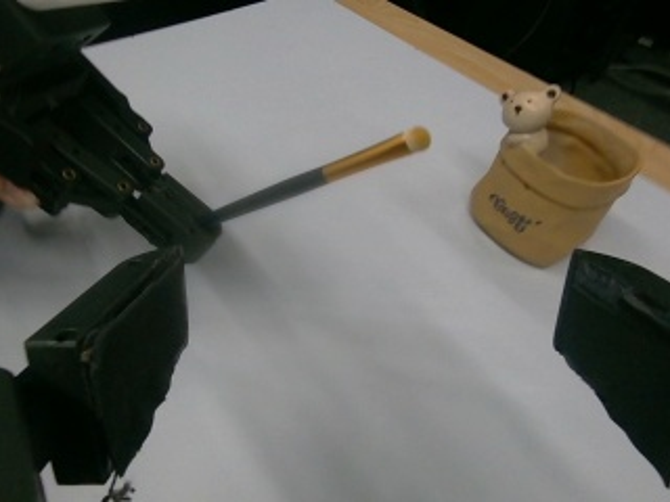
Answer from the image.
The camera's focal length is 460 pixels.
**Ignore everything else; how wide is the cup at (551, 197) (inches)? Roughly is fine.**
Approximately 3 in.

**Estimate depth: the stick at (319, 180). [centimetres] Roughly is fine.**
Approximately 18 cm.

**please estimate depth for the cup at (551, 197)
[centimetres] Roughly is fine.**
Approximately 27 cm.

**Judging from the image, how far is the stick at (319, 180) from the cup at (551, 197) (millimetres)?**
Approximately 160 mm.

